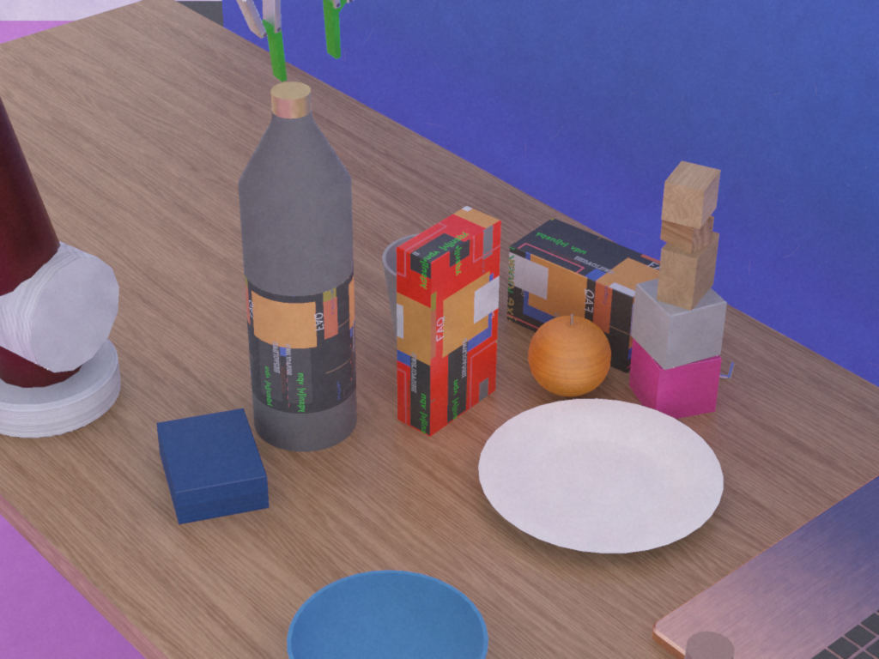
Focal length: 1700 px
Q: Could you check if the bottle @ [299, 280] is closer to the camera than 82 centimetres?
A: No
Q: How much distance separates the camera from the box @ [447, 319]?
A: 139 centimetres
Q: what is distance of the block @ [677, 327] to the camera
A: 140 centimetres
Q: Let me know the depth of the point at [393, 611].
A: 124 centimetres
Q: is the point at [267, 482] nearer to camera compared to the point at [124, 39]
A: Yes
